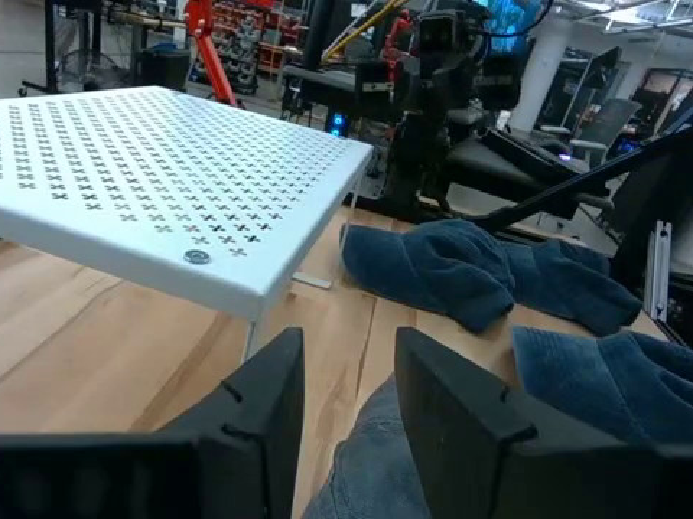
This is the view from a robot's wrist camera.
Query: What's the z-distance of the spot at pixel 133,490 from the camera? Round it.
Result: ~3 centimeters.
Query: quick check: the spot at pixel 90,296 or the spot at pixel 454,398 closer to cam?
Result: The spot at pixel 454,398.
Query: What's the extra depth of the spot at pixel 387,355 beyond the spot at pixel 90,398? Round it.
Result: ~11 centimeters.
Query: Quick one: how much further out is the spot at pixel 90,365 than the spot at pixel 412,407? Round it.
Result: ~20 centimeters.
Query: Straight-line distance, the spot at pixel 133,490 to the spot at pixel 90,296? Round it.
Result: ~36 centimeters.
Query: Taking depth into account, what's the distance between the spot at pixel 90,398 and the spot at pixel 412,407? Round it.
Result: ~25 centimeters.
